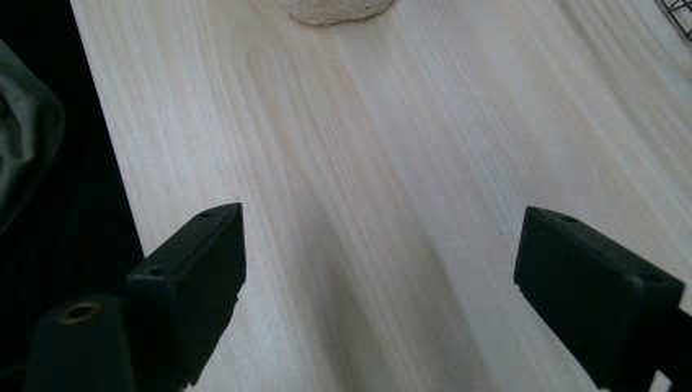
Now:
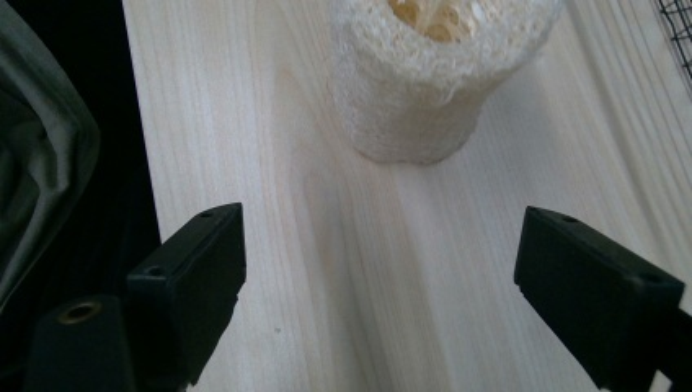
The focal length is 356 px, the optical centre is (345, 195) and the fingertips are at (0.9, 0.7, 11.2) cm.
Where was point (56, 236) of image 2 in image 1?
[27, 208]
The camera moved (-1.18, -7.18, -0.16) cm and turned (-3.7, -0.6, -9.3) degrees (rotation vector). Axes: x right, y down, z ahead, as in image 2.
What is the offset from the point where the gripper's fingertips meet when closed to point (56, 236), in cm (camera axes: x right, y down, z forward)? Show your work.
Same point in image 1: (27, 208)
Lens distortion: small
With the camera's turn undone = (27, 208) rotated by (3.7, 0.6, 9.3) degrees = (36, 134)
Parallax in y = 134 - 236 = -102 px
Pixels from centre = 134 - 195 = -61 px
Depth = (focal length * move down - pixels from centre * move ahead) / parallax = (356 * (-7.18) - (-61) * (-0.16)) / (-102) = (-2556.08 - 9.76) / (-102) = -2565.84 / (-102) = 25.2 cm
Right of the camera ~ -20.7 cm
Down from the camera ~ 2.9 cm
Offset = (right, down, depth) - fingertips = (-20.7, 2.9, 25.2) - (0.9, 0.7, 11.2) = (-21.6, 2.2, 14.0) cm
Between the fingers? no
